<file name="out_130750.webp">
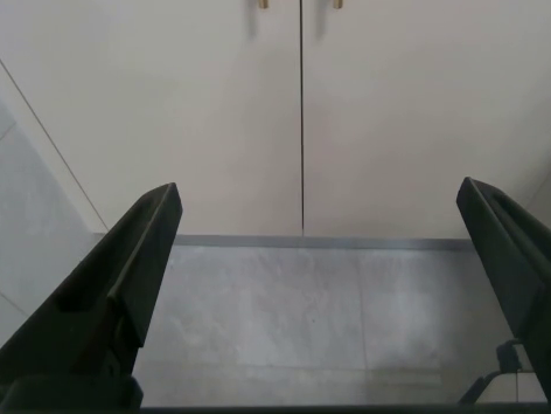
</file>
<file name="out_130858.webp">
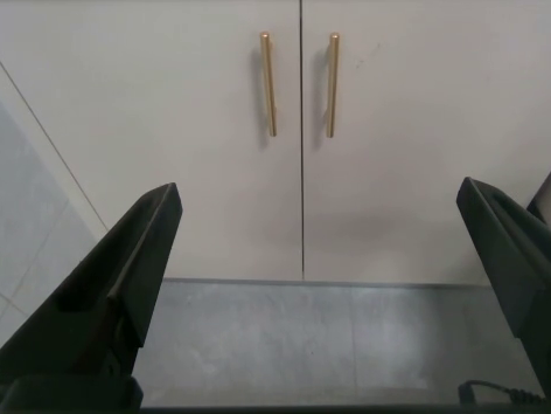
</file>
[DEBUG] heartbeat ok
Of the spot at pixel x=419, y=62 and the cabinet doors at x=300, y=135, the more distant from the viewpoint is the cabinet doors at x=300, y=135.
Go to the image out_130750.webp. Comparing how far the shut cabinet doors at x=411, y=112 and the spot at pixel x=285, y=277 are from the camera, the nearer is the shut cabinet doors at x=411, y=112.
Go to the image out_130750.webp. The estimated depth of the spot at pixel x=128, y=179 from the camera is 65.6 cm.
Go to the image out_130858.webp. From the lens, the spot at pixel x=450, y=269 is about 82.3 cm away.
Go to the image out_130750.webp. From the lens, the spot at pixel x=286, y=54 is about 47.8 cm away.
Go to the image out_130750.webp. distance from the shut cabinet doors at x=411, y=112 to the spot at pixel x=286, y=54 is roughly 19.4 cm
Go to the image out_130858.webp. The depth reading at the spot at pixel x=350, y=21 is 43.9 cm.
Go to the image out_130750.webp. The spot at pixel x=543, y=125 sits 52.9 cm from the camera.
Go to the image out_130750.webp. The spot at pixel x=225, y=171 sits 63.2 cm from the camera.
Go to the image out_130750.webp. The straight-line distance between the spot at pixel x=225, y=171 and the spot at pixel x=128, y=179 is 16.9 cm.
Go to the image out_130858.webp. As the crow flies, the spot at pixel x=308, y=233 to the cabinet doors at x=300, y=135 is 24.1 cm.
